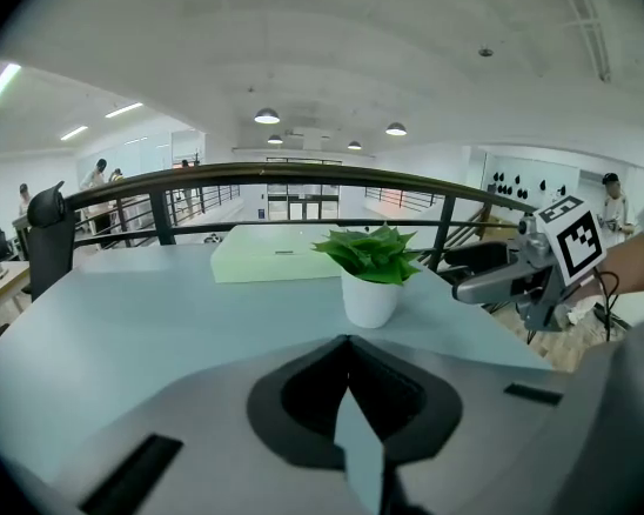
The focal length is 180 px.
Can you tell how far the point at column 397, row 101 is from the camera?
around 11.6 feet

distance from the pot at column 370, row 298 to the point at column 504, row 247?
around 0.7 feet

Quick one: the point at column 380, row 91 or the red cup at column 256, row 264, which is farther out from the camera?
not in view

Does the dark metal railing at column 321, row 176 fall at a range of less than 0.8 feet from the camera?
no

